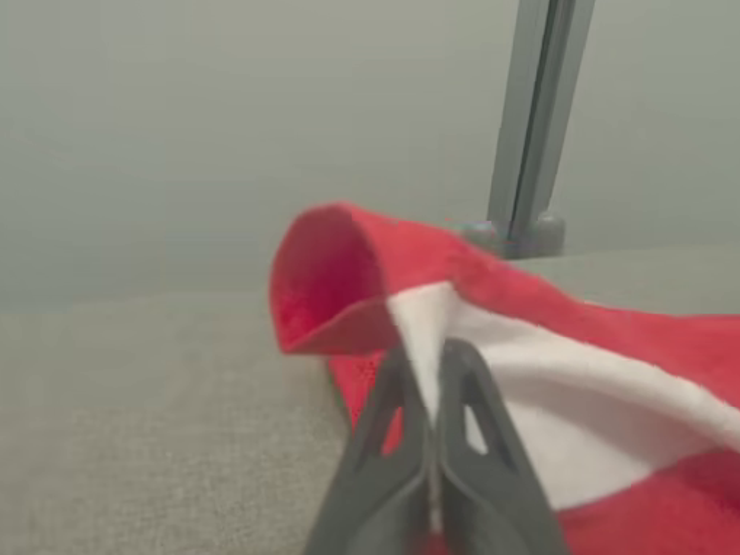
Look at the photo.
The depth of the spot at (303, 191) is 56.9 centimetres.
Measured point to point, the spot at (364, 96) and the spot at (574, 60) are 18.8 centimetres apart.
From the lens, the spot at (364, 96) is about 54.3 centimetres away.
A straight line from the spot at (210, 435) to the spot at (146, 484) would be 2.7 centimetres long.
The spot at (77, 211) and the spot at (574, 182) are 42.0 centimetres apart.
